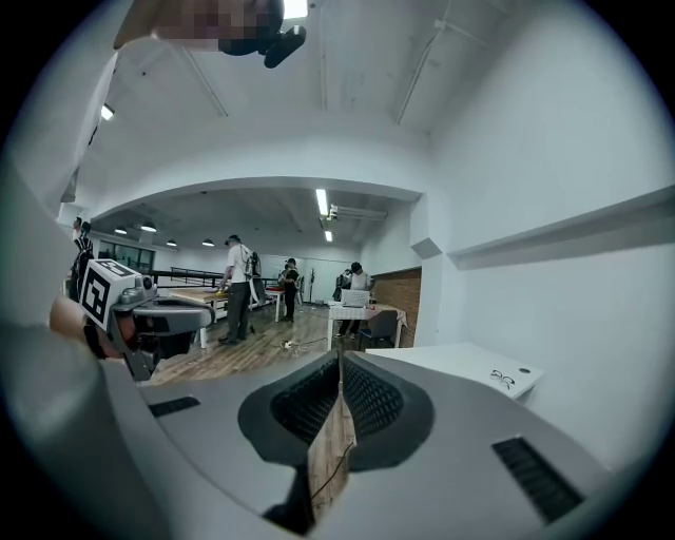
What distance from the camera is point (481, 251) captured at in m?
1.089

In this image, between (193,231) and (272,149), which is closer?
(272,149)

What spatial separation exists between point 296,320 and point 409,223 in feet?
11.758

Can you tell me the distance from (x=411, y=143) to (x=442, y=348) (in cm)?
223.6

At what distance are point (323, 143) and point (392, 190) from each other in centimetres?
97.0

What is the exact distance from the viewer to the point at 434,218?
1.420m

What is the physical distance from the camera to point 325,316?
15.808ft

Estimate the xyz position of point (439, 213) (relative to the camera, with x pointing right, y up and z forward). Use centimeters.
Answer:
(102.3, 58.2, 142.1)

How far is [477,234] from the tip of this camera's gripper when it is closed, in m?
1.445

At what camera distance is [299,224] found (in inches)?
205.31

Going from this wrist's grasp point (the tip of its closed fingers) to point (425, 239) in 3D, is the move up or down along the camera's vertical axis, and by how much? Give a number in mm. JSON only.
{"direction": "up", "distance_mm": 363}

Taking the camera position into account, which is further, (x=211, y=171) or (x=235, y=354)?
(x=235, y=354)

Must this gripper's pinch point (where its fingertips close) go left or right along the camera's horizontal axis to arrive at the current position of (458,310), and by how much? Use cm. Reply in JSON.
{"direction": "right", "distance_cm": 116.1}

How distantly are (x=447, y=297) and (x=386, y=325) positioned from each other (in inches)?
40.81

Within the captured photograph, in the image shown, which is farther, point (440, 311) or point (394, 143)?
point (394, 143)

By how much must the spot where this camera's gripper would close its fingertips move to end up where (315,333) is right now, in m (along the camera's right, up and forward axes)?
(-0.497, -1.313, 3.155)

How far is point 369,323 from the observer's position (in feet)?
7.081

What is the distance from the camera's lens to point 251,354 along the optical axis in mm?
1973

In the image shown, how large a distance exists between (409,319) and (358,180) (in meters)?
2.113

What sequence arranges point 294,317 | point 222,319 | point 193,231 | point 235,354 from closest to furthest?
point 235,354 < point 222,319 < point 294,317 < point 193,231

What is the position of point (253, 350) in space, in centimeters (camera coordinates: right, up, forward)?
(-131.0, -123.0, 210.8)

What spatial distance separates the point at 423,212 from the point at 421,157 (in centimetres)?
76.6

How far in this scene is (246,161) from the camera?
151.9 cm

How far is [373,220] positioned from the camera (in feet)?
15.001

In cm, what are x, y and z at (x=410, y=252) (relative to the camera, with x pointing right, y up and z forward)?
(107.2, 26.7, 225.8)

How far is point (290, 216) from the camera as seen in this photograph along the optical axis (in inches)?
193.50

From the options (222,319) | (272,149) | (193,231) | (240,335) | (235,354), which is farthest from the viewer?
(193,231)
